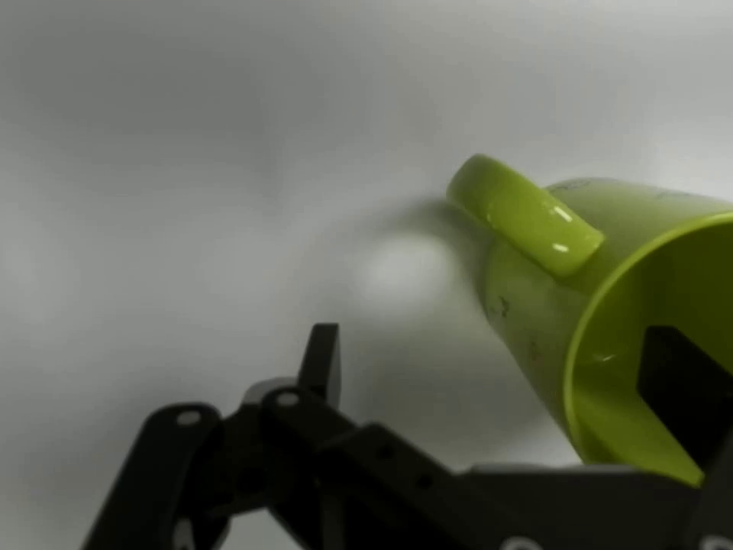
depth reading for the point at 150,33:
204 millimetres
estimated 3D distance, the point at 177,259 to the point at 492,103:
138 millimetres
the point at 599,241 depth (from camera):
148 millimetres
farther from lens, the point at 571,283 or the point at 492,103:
The point at 492,103
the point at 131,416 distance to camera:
247 millimetres
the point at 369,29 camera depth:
205 millimetres
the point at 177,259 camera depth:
228 millimetres
